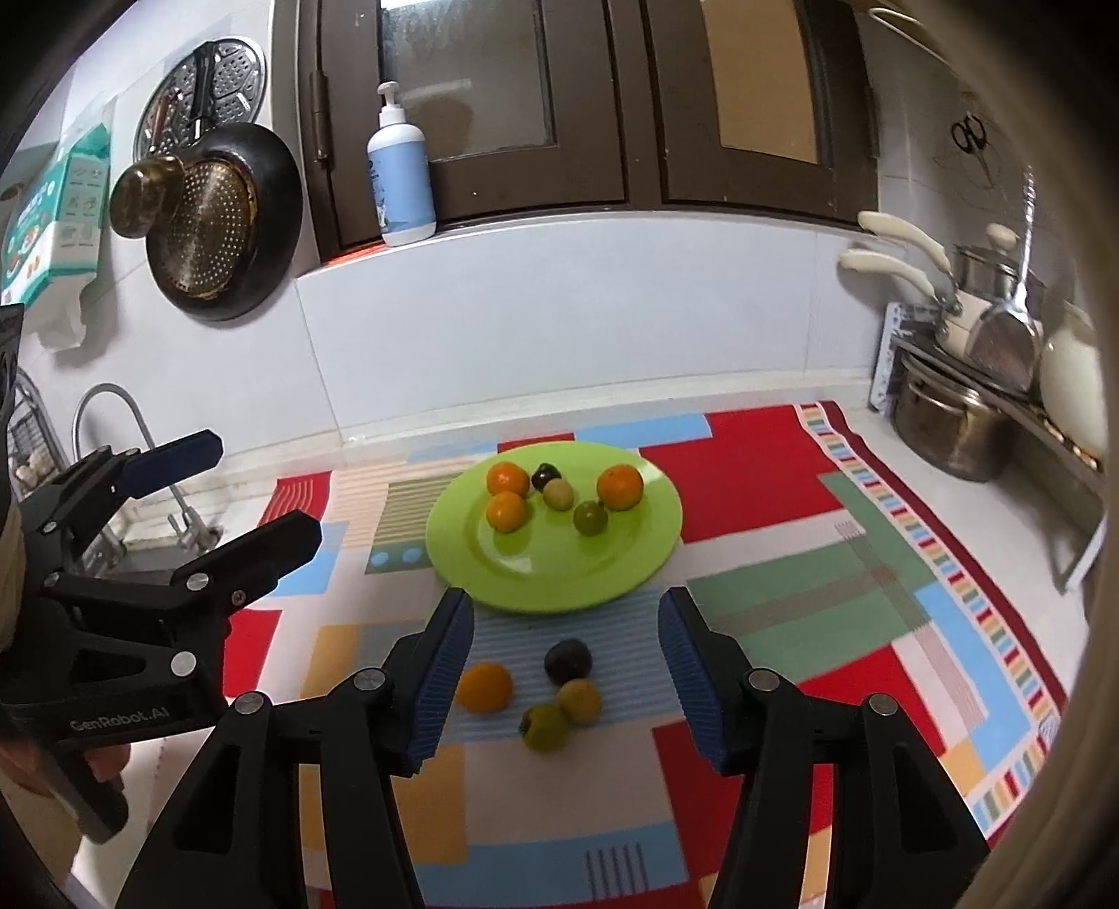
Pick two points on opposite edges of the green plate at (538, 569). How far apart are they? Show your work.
Real size: about 21.5 cm
Opposite edges: (426, 527), (680, 527)
Apparent size = 680 - 426 = 254 px
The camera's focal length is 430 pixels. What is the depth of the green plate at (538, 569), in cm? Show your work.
Depth = focal length * real size / apparent size = 430 * 21.5 / 254 = 36.4 cm
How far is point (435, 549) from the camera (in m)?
0.341
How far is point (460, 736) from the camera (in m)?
0.225
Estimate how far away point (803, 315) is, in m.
0.448
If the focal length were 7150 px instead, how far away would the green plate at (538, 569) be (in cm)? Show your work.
Depth = focal length * real size / apparent size = 7150 * 21.5 / 254 = 605.2 cm
